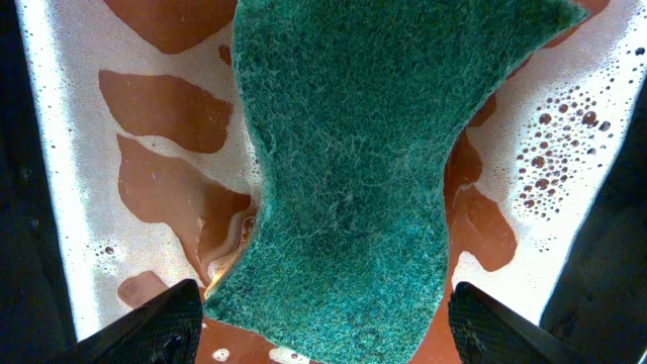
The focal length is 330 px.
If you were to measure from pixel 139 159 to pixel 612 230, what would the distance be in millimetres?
151

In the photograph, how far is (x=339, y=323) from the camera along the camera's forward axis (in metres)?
0.096

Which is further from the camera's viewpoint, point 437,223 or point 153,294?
point 153,294

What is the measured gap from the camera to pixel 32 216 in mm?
106

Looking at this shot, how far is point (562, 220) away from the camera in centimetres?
10.9

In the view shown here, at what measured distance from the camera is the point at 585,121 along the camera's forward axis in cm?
9.8

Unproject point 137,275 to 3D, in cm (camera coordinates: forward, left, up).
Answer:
(11.9, 6.9, -3.4)

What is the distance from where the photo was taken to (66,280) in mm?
118

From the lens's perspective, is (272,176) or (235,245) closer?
(272,176)

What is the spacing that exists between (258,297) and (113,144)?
2.57 inches

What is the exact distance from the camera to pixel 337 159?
0.264ft

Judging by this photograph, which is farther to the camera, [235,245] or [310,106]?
[235,245]

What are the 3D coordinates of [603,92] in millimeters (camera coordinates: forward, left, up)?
(95, -80, 26)

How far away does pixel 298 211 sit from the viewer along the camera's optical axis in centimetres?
8.6

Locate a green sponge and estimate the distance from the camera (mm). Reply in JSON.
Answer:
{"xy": [344, 173], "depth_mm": 82}

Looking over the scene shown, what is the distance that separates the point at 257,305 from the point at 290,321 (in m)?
0.011

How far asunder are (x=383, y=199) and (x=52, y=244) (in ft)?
0.372

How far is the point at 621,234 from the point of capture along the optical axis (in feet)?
0.330
